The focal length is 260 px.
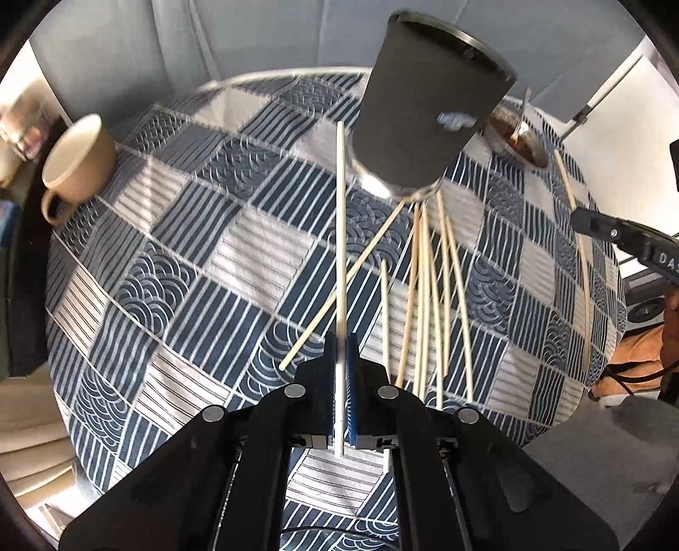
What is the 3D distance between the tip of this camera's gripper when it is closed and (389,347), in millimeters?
109

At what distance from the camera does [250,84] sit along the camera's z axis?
0.942ft

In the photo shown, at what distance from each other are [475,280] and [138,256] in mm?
354

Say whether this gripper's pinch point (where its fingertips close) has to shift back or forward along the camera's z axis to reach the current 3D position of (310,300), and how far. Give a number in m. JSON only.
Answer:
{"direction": "forward", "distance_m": 0.094}

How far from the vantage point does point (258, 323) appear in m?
0.21

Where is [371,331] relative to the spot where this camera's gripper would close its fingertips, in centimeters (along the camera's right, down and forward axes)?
(3.0, 1.4, 9.6)

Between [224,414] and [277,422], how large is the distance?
0.02 m

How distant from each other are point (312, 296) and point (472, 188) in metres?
0.25

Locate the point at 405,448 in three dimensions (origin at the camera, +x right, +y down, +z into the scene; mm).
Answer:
(17, 44, 55)

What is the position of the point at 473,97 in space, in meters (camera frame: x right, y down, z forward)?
(0.105, -0.139, 0.148)

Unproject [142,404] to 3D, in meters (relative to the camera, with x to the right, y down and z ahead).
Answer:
(-0.180, 0.118, 0.168)

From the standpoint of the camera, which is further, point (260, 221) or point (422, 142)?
point (260, 221)

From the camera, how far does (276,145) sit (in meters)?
0.26

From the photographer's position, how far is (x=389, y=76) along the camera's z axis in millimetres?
167

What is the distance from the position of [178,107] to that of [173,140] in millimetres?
75

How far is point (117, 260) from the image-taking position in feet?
0.65

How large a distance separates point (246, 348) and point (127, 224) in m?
0.19

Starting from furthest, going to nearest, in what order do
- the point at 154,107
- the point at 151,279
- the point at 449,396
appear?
the point at 154,107 → the point at 449,396 → the point at 151,279

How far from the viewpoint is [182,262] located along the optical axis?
8.32 inches

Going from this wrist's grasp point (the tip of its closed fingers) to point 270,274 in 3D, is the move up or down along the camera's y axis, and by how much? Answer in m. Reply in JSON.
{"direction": "up", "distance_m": 0.036}

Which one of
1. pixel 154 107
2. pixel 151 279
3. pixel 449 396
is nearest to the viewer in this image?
pixel 151 279

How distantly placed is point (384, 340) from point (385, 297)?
0.132ft

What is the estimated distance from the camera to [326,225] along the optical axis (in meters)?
0.25

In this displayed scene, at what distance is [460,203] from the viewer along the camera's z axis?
0.938ft

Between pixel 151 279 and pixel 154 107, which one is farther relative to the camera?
pixel 154 107

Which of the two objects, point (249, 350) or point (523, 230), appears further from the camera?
point (523, 230)

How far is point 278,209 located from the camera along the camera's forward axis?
0.794 feet
